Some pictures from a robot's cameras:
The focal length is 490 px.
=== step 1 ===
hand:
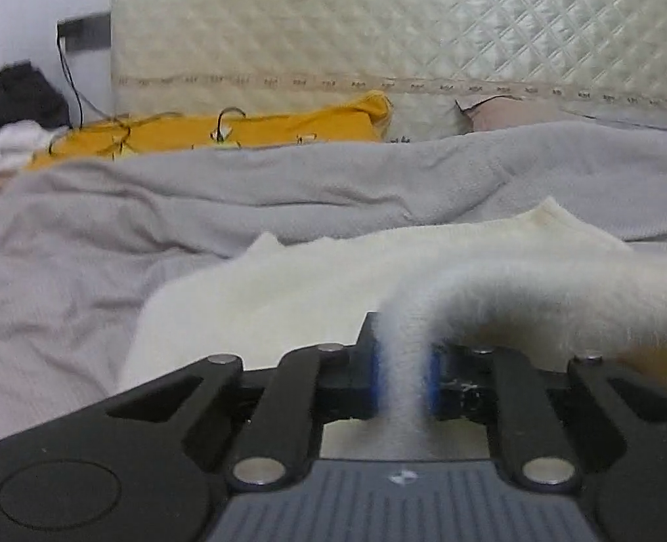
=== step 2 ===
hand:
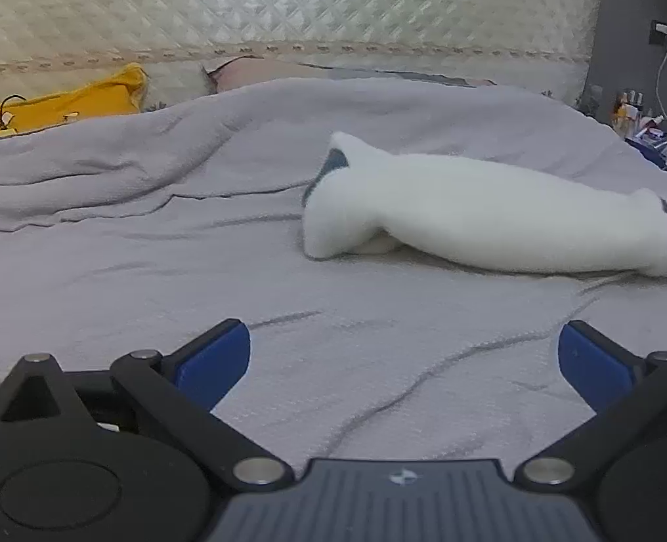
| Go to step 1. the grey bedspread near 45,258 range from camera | 517 mm. |
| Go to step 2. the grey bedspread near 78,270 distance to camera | 535 mm. |
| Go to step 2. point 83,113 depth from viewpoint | 811 mm. |
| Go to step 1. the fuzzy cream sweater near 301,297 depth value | 442 mm. |
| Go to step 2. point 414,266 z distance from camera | 571 mm. |
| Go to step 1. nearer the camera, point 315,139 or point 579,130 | Point 579,130. |
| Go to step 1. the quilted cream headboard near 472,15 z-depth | 809 mm. |
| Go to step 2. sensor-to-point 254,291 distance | 526 mm. |
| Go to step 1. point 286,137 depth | 818 mm. |
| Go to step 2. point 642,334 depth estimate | 469 mm. |
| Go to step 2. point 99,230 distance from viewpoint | 612 mm. |
